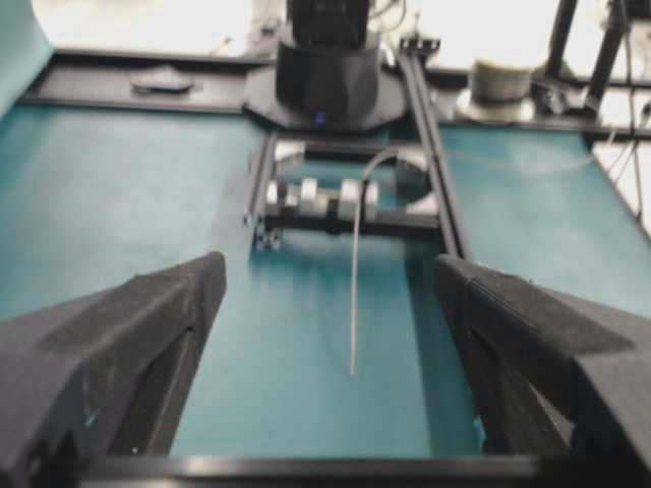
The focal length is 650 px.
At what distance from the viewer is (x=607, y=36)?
783 mm

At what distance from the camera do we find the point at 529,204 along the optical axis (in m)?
0.653

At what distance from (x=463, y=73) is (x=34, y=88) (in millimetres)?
557

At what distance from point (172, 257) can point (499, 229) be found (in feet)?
1.002

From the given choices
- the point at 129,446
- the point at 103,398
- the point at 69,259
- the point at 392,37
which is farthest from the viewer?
the point at 392,37

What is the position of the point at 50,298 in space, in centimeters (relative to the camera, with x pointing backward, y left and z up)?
(-50.4, 20.6, -4.6)

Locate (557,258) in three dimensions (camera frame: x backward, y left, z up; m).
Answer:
(-0.583, -0.220, -0.017)

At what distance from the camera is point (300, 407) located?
430mm

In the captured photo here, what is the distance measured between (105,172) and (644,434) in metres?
0.636

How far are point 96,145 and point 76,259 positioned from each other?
20.5cm

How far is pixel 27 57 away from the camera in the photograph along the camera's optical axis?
0.795 meters

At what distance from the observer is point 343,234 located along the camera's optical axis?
562 mm

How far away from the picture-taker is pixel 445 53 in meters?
0.962

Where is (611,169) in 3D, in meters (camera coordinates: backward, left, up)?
(-0.718, -0.331, 0.078)

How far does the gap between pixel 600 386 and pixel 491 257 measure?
0.502m

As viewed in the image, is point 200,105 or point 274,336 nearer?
point 274,336

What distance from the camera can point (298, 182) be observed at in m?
0.659

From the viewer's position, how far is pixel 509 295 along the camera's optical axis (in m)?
0.124

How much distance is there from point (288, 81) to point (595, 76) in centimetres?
39.3

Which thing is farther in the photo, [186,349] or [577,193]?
[577,193]

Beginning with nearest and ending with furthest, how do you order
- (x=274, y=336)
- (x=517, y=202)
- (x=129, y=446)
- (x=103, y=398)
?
(x=103, y=398)
(x=129, y=446)
(x=274, y=336)
(x=517, y=202)

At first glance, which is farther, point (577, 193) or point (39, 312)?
point (577, 193)

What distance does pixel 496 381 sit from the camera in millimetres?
134
